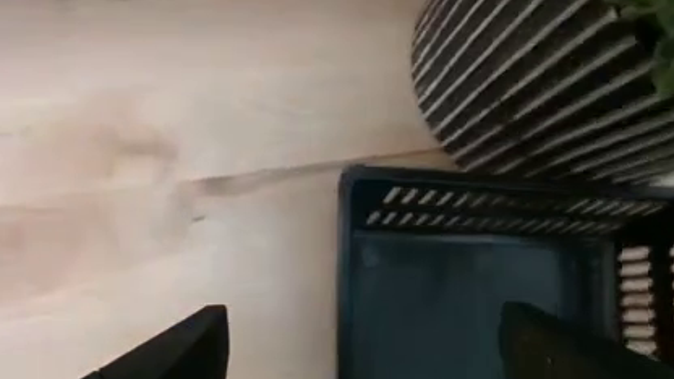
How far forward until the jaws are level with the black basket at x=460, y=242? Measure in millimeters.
Roughly 129 mm.

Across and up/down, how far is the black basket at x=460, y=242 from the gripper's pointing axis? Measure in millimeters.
56 mm to the right / 29 mm down.

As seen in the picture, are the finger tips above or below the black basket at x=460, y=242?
Below.

